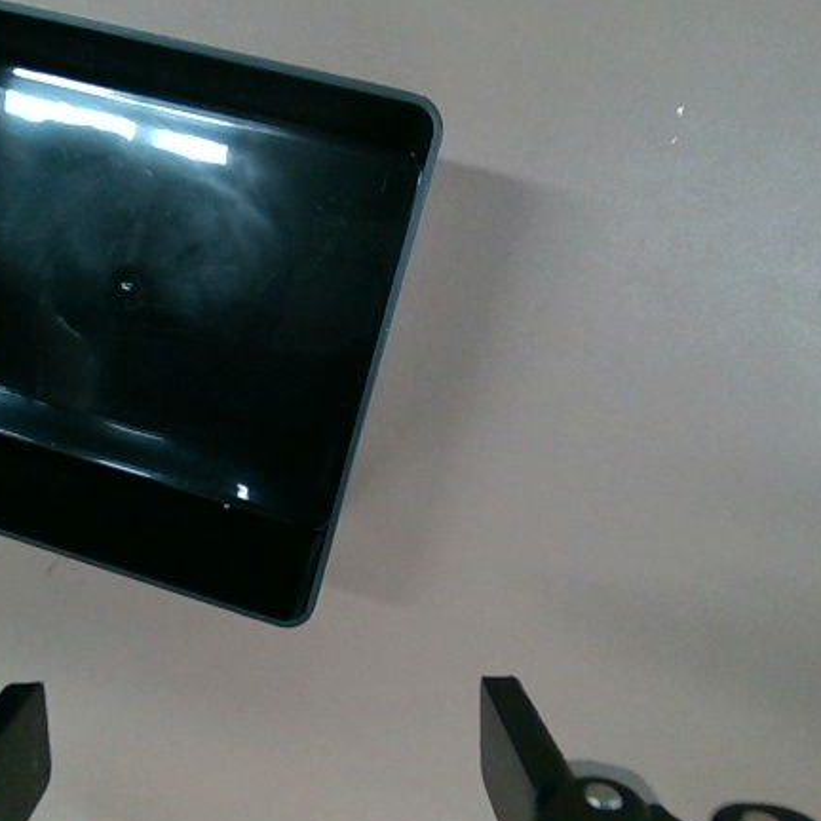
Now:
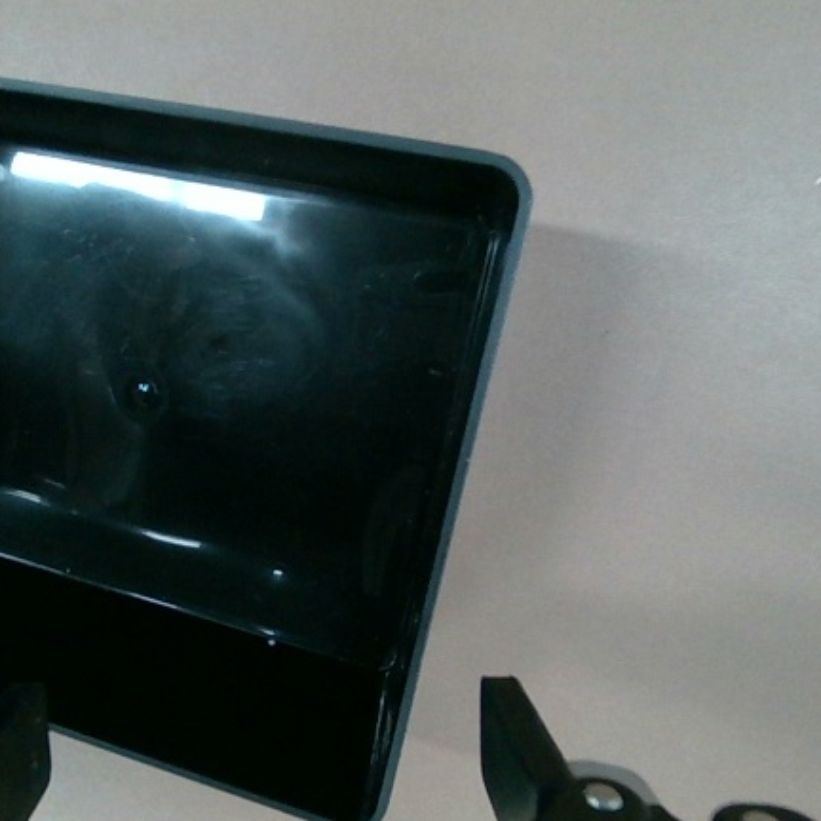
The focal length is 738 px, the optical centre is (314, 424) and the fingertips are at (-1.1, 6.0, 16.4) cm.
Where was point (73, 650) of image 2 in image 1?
[59, 499]
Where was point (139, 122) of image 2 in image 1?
[133, 52]
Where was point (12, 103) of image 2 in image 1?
[21, 27]
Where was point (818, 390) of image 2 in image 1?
[666, 307]
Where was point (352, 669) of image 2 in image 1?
[293, 528]
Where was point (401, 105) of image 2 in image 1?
[354, 56]
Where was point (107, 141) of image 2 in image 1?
[104, 69]
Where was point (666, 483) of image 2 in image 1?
[549, 379]
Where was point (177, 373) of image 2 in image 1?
[156, 274]
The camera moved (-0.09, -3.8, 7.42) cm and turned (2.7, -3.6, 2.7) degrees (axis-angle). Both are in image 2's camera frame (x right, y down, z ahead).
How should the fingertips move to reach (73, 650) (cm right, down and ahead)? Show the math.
In image 1: (59, 499)
Lens distortion: small
Without the rotation = (59, 499) rotated by (-2.7, 3.6, -2.7) degrees = (113, 543)
Shift in y = 543 − 650 = -107 px
Pixels from centre = 543 − 424 = 119 px
Depth = (focal length × move down − pixels from centre × move ahead) / shift = (738 × (-3.8) − 119 × 7.42) / (-107) = (-2804.4 − 882.98) / (-107) = -3687.38 / (-107) = 34.5 cm
Right of the camera = (x − centre x) × depth / focal length = (73 − 314) × 34.5 / 738 = -11.3 cm
Down from the camera = (y − centre y) × depth / focal length = (650 − 424) × 34.5 / 738 = 10.6 cm
From the fingertips = (right, down, depth) − fingertips = (-11.3, 10.6, 34.5) − (-1.1, 6.0, 16.4) = (-10.2, 4.6, 18.1) cm
If I closed now, would that point be between the fingertips? no
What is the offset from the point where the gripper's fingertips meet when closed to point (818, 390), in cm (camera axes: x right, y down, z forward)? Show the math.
In image 1: (666, 307)
Lens distortion: small
Without the rotation = (666, 307) rotated by (-2.7, 3.6, -2.7) degrees = (717, 321)
Shift in x = 717 − 818 = -101 px
Pixels from centre = 717 − 314 = 403 px
Depth = (focal length × move right − pixels from centre × move ahead) / shift = (738 × (-0.09) − 403 × 7.42) / (-101) = (-66.42 − 2990.26) / (-101) = -3056.68 / (-101) = 30.3 cm
Right of the camera ≈ 20.9 cm
Down from the camera ≈ -1.4 cm
From the fingertips = (right, down, depth) − fingertips = (20.9, -1.4, 30.3) − (-1.1, 6.0, 16.4) = (22.0, -7.4, 13.9) cm
If I closed now, would that point be between the fingertips? no
